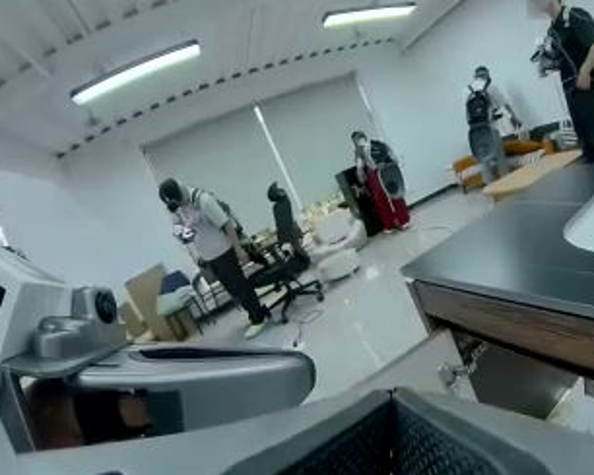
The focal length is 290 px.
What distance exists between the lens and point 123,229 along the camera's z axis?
407.7 centimetres

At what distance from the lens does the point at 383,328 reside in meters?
1.777

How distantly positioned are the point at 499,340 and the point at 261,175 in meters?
4.369

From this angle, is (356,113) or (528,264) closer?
(528,264)

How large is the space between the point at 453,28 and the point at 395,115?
1.679 meters

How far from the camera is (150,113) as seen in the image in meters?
4.050

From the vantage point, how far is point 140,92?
3424 millimetres

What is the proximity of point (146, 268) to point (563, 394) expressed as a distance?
4.577 m

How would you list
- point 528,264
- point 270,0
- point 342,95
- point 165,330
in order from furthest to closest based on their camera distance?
point 342,95 > point 165,330 > point 270,0 > point 528,264

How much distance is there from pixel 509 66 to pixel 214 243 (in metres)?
4.070

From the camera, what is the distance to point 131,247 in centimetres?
409.7

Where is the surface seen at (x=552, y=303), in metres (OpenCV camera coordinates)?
(0.196, 0.054, 0.169)

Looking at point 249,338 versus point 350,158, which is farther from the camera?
point 350,158

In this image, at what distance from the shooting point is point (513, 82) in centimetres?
287.0

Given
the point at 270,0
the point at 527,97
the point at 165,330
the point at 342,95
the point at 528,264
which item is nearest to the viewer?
the point at 528,264

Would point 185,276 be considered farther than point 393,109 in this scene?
No

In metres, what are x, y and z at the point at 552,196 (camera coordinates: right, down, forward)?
(0.408, -0.073, 0.356)

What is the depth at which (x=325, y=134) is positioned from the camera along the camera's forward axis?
14.847ft

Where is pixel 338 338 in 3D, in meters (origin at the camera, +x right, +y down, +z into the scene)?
(0.261, 0.690, 1.936)

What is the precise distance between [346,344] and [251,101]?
3752 mm

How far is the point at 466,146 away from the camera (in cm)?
412.0

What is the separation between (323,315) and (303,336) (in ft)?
0.916

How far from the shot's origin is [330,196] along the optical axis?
4.603 metres
